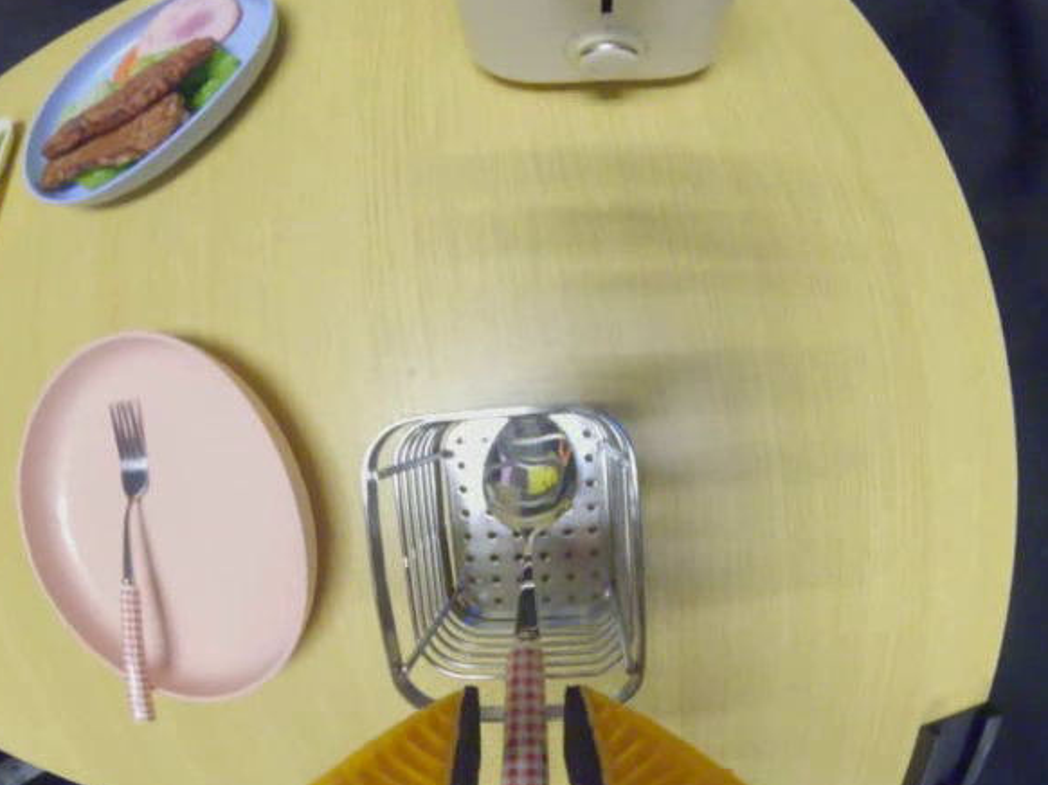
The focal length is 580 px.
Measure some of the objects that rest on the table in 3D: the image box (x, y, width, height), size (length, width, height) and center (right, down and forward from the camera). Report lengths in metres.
1. pink plate: [18, 333, 295, 366], [0.224, 0.211, 0.020], [-0.207, 0.073, 0.255] m

